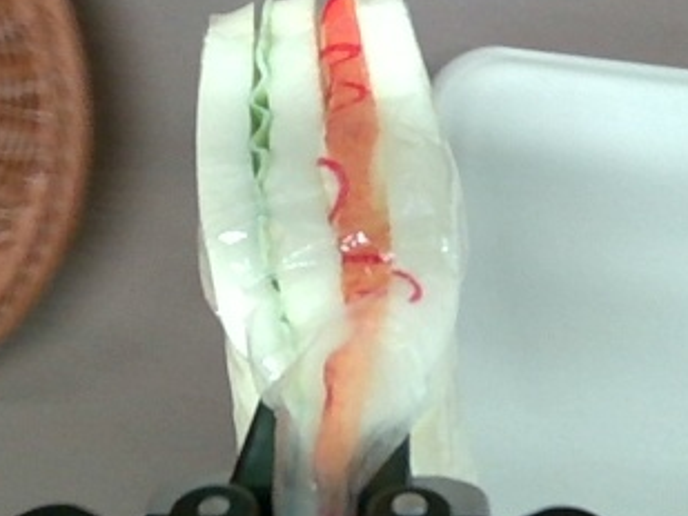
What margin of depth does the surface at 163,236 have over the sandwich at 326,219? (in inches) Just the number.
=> 11.3
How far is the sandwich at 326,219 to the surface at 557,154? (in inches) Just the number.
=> 10.9
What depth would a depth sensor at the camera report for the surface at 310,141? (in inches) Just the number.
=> 6.4
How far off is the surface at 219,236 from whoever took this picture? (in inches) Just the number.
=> 6.3
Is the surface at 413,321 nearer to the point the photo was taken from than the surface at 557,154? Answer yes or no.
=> yes
